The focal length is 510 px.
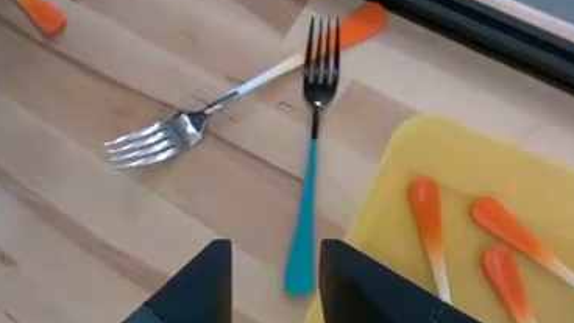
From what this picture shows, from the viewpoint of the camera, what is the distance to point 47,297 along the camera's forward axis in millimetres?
315

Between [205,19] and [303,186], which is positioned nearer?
[303,186]

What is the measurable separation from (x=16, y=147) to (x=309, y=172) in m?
0.208

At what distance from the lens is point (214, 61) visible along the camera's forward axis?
35.0cm

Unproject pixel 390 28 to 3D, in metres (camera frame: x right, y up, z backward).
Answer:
(0.067, 0.087, -0.345)

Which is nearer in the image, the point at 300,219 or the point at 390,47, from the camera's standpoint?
the point at 300,219

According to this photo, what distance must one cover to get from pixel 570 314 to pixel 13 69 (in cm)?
39.6

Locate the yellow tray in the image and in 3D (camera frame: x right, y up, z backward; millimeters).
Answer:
(554, 239), at (150, -44, -299)

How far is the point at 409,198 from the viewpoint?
310 mm

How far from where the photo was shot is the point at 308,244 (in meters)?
0.310

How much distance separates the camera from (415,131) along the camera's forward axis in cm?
27.5

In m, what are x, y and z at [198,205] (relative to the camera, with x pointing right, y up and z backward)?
(-0.057, -0.028, -0.324)

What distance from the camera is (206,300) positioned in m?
0.074

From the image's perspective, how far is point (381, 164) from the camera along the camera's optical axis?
1.013ft

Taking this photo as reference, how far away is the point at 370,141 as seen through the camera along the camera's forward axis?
32.6cm

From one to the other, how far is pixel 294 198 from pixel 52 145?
17.4cm

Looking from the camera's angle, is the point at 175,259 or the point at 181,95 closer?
the point at 175,259

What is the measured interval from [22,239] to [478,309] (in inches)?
11.39
